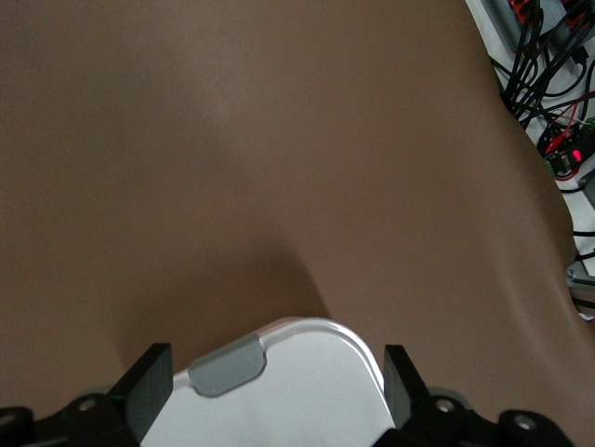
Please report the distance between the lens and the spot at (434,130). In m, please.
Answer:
I'd estimate 0.482 m.
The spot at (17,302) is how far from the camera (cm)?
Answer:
About 43.8 cm.
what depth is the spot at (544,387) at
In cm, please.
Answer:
Roughly 48.7 cm from the viewpoint.
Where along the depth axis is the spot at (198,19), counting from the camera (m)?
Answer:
0.461 m from the camera.
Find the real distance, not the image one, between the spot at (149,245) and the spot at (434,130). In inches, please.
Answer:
About 15.8 in, straight-line.
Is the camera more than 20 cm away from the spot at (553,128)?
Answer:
Yes.
